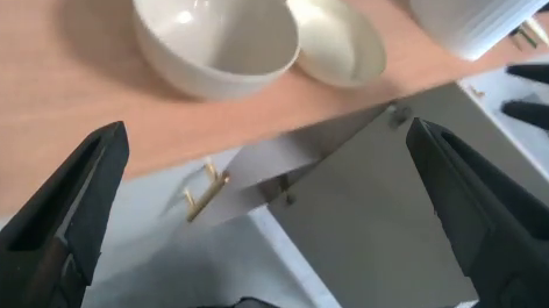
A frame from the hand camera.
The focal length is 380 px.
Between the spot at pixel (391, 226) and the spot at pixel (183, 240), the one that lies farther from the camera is the spot at pixel (183, 240).
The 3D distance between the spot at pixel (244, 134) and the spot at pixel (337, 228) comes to 67.2 cm.
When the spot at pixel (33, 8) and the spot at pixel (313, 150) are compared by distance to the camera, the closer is the spot at pixel (33, 8).
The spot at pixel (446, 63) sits 56.3 cm from the camera.
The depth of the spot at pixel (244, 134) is 31.9 cm.
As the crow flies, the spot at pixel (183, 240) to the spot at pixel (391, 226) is 53.1 cm.
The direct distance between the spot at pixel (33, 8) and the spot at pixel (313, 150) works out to 65.5 cm.
